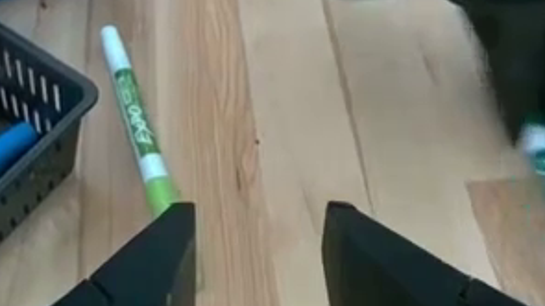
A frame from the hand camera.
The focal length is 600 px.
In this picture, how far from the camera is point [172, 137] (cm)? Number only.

26.6

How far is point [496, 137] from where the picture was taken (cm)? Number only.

28.4

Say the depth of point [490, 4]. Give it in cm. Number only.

22.6

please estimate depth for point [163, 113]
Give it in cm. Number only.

27.1

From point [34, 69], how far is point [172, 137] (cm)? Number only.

6.9

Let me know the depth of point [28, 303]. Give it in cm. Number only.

22.1

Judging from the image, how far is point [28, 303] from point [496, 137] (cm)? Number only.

21.3

